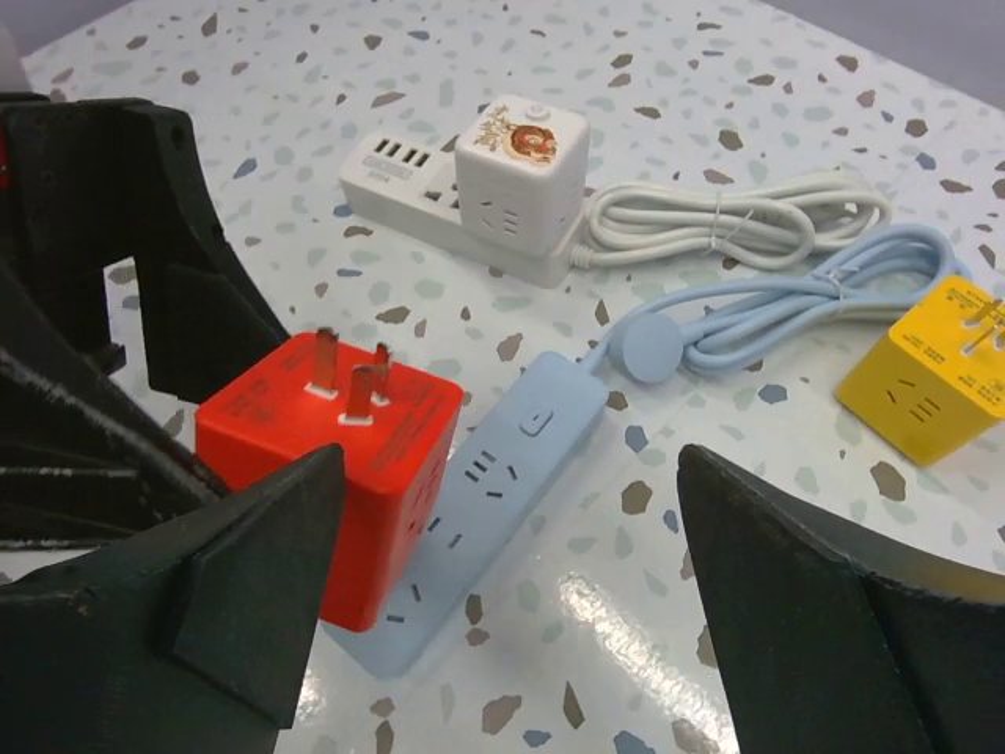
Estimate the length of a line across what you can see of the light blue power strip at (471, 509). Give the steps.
True size ≈ 17.2 cm
Endpoints: (358, 660), (580, 366)
Size in the image = √((580 - 358)² + (660 - 366)²) = 368 px
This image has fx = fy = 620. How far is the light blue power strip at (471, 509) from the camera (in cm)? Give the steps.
Depth = focal length · true size / size in the image = 620 · 17.2 / 368 = 29.0 cm
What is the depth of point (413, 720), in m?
0.274
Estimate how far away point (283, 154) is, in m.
0.443
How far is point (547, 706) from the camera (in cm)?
27.4
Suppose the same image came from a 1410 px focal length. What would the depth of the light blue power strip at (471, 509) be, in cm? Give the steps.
Depth = focal length · true size / size in the image = 1410 · 17.2 / 368 = 65.9 cm
